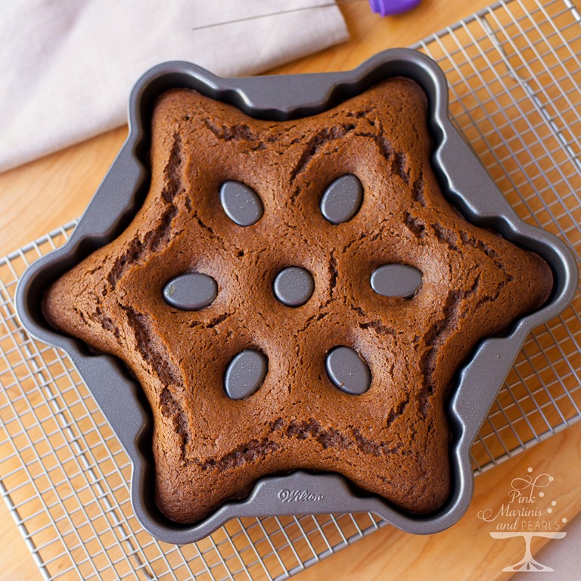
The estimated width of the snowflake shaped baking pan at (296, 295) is 9.8 in.
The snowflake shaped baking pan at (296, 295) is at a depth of 17.7 in.
